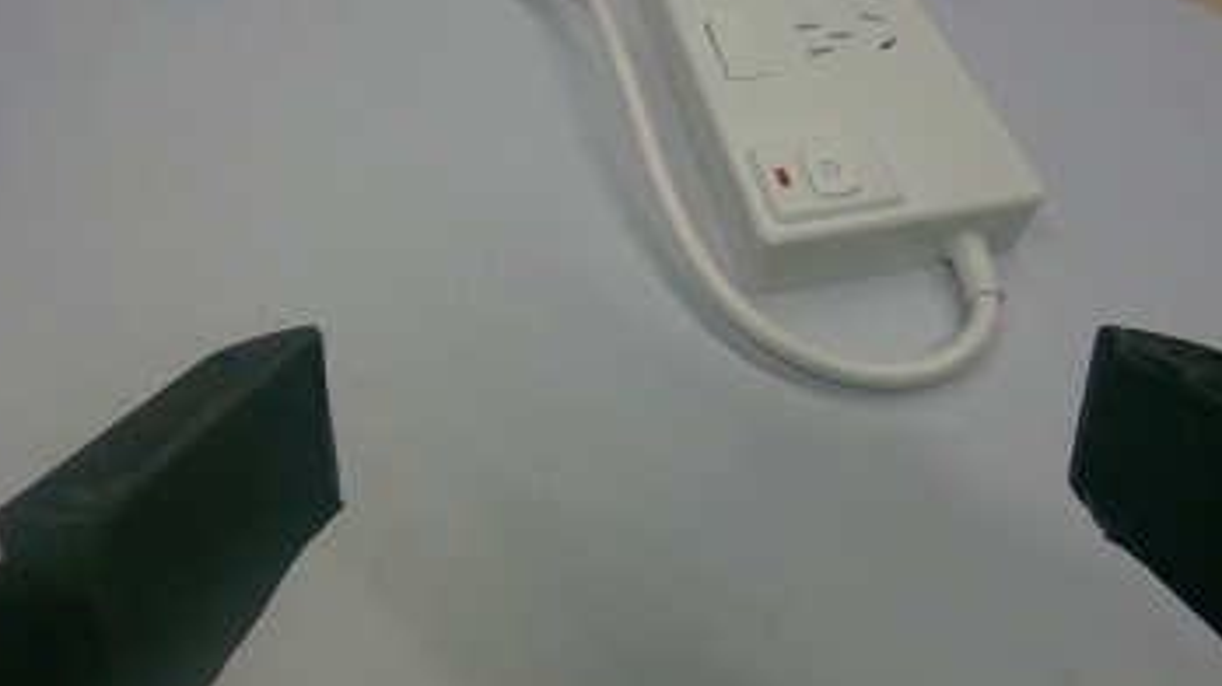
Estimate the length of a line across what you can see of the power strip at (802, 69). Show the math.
Real size ≈ 8.8 cm
Opposite edges: (683, 113), (930, 23)
Apparent size = √((930 - 683)² + (113 - 23)²) = 263 px
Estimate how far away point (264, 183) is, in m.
0.24
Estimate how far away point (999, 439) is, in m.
0.20
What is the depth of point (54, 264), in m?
0.22
